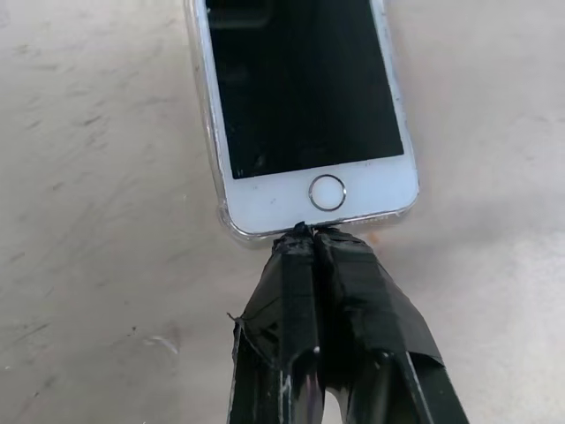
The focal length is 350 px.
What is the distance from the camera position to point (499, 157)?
0.13 meters

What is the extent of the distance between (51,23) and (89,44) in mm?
12

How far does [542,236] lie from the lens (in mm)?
126

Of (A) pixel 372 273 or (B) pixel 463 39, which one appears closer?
(A) pixel 372 273

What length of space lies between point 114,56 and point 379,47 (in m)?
0.08

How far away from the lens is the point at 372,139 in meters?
0.11

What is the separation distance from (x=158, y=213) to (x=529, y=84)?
14.1 centimetres

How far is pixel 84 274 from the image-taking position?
0.10 m

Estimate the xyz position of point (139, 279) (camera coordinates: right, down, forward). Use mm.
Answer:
(-41, 20, 103)

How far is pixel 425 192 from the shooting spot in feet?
0.39

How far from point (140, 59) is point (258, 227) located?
6.4cm

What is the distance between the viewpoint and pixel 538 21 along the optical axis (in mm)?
132

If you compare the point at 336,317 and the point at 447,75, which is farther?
the point at 447,75

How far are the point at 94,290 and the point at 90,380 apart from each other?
0.084ft

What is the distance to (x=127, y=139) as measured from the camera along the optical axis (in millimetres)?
106

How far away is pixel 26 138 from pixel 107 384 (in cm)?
7.6

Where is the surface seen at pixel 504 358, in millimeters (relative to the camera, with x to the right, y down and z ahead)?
(79, 51, 121)

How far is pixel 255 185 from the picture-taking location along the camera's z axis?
0.10m

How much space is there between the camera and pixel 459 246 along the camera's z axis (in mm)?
121

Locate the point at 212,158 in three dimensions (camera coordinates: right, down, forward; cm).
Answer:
(-2.0, -1.6, 10.7)
